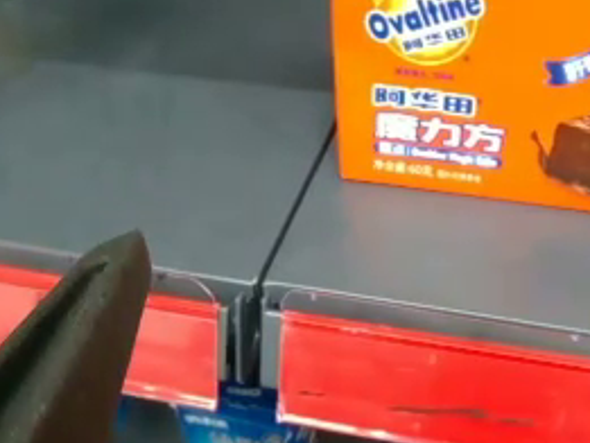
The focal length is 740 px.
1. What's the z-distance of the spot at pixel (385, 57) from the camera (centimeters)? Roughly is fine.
26 centimeters or so.
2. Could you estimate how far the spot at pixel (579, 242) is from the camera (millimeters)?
Maybe 258 millimeters.
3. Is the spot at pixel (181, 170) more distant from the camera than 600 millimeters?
no
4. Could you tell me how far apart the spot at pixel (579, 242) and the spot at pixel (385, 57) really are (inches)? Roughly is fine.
Best guess: 4 inches.
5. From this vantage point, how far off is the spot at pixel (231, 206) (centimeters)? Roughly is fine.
Maybe 29 centimeters.
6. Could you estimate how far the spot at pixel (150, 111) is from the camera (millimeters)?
That's 354 millimeters.
